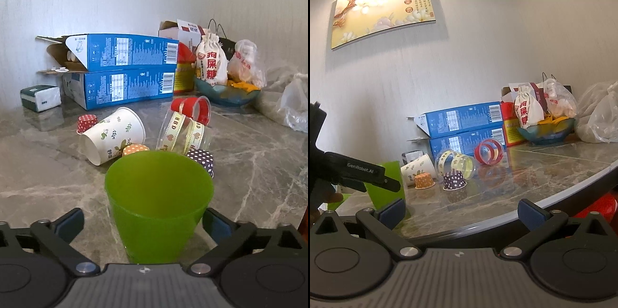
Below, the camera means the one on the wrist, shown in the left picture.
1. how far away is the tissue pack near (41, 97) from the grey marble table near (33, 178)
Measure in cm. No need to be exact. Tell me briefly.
Roughly 34 cm.
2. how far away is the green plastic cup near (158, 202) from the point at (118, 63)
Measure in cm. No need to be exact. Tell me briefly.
Roughly 43 cm.
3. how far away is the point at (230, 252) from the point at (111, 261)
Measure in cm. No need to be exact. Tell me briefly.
Roughly 12 cm.
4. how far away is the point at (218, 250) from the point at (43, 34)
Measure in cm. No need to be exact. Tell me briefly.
Roughly 73 cm.
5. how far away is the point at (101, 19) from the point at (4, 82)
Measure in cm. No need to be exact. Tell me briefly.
Roughly 42 cm.
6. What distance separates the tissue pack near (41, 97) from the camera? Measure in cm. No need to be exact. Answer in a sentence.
It's roughly 47 cm from the lens.
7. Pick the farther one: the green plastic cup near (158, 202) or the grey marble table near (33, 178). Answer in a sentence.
The more distant is the grey marble table.
